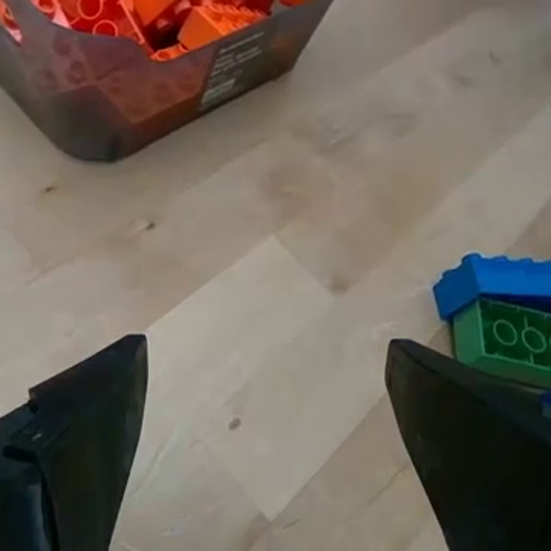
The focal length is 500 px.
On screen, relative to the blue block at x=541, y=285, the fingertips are lower.
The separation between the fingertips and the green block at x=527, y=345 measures 20 centimeters.
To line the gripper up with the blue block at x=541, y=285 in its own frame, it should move 15 centimeters right and 3 centimeters down.
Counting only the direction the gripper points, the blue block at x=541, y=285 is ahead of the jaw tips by 14 centimeters.
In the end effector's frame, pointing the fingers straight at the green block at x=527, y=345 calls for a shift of 14 centimeters right and 6 centimeters down.
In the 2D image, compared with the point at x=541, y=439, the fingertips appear higher.
